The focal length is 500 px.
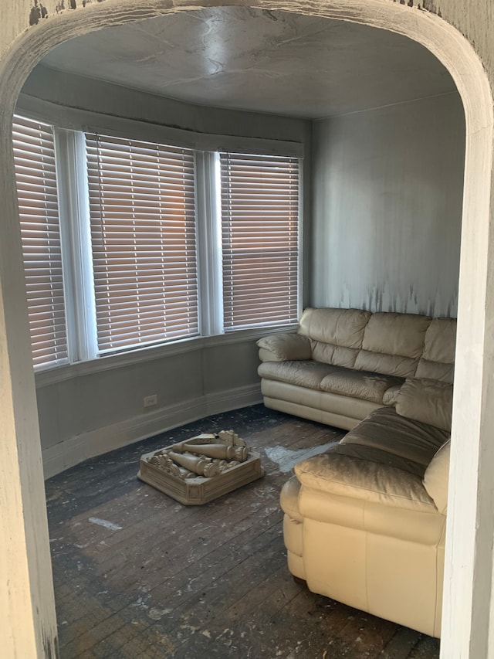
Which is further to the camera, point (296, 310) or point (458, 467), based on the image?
point (296, 310)

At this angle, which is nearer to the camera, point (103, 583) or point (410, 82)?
point (103, 583)

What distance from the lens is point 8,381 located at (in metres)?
1.23

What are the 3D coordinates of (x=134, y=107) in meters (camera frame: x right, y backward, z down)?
(-0.88, -3.88, -1.74)

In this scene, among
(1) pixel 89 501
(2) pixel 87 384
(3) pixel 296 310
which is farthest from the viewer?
(3) pixel 296 310

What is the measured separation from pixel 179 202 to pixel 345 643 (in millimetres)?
3438

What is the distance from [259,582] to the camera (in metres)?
2.34

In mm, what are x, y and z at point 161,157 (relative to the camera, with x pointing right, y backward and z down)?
(-707, -4109, -1421)

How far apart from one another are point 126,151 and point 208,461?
7.95ft

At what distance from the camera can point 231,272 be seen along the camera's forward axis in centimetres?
477

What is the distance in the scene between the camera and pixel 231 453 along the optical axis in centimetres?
333

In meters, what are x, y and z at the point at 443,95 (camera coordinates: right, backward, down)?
(1.64, -4.15, -1.96)

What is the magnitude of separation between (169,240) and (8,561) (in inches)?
127

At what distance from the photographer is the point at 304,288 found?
538 centimetres

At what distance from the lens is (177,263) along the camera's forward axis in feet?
14.2

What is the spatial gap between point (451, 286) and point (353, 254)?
105cm

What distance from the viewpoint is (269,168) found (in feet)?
16.1

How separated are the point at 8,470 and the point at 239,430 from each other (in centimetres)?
311

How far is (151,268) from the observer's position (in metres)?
4.12

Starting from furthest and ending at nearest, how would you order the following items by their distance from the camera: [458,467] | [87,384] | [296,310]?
1. [296,310]
2. [87,384]
3. [458,467]

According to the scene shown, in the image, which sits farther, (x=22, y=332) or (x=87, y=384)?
(x=87, y=384)

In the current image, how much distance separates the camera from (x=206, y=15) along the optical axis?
99.5 inches

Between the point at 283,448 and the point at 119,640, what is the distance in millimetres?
2069
